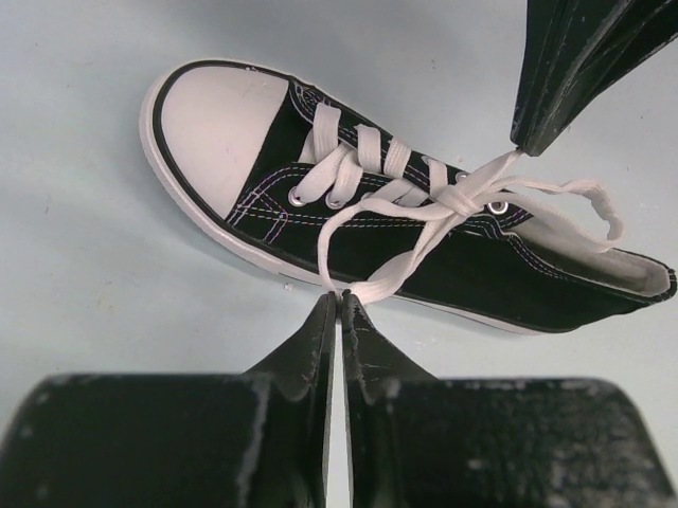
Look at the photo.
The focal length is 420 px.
Is the Euclidean distance from the gripper fingertips to the knot at most 30 mm? (Y/N)
=> N
In what sideways direction, relative to this photo, does the shoe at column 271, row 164 have to be moved to line up with the gripper?
=> right
